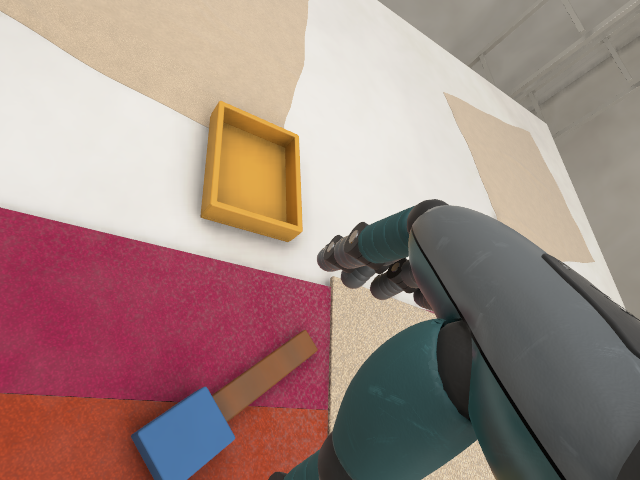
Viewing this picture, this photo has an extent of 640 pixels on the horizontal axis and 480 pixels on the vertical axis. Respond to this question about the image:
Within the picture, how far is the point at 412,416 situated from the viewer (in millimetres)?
94

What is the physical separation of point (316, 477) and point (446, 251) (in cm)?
7.2

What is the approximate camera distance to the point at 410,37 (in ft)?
3.66

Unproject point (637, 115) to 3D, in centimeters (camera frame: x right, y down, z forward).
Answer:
(194.0, -76.1, 260.0)

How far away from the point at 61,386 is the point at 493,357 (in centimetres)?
35.8

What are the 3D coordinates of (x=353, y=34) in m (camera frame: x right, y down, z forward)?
(0.073, -0.448, 0.928)

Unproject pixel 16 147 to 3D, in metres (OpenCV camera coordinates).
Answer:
(-0.289, -0.088, 0.405)

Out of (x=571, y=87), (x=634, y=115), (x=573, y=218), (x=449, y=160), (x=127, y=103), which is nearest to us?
(x=127, y=103)

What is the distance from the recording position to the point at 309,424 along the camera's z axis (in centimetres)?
44.6

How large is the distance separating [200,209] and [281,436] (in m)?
0.26

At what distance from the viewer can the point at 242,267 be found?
18.99 inches

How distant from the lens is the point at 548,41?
8.910ft

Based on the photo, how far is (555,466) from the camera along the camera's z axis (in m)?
0.07

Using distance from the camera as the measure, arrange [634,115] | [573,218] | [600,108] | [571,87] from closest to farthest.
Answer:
[573,218]
[600,108]
[634,115]
[571,87]

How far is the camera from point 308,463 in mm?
125

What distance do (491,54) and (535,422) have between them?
3.17m

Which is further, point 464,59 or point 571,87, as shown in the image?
point 571,87

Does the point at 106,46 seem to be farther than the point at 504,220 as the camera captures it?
No

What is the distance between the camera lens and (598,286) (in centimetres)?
112.7

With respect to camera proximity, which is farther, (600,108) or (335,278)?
(600,108)

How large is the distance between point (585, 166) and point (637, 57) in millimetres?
729

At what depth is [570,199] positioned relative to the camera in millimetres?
1305

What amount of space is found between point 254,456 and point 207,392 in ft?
0.28
